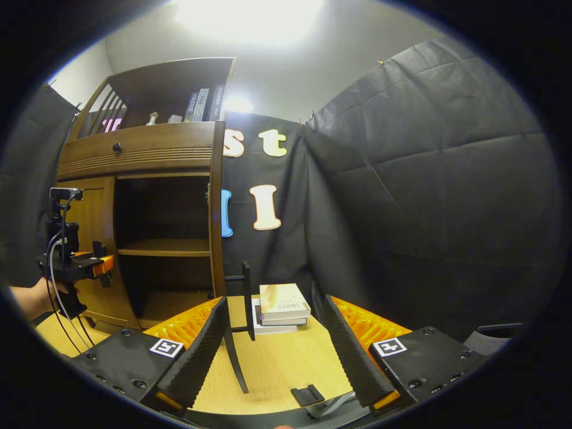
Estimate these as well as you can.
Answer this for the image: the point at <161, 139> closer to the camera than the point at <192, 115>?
yes
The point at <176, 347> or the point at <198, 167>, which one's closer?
The point at <176, 347>.
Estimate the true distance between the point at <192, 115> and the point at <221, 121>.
Roughly 0.526 m.
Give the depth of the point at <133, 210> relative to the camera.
About 0.612 m from the camera.
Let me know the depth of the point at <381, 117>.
Estimated at 0.667 m.
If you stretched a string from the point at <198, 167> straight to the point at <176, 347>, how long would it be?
My estimate is 0.440 m.
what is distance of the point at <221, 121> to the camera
Estimated at 0.180 m.
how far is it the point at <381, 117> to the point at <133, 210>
Roughly 1.149 m in a straight line.
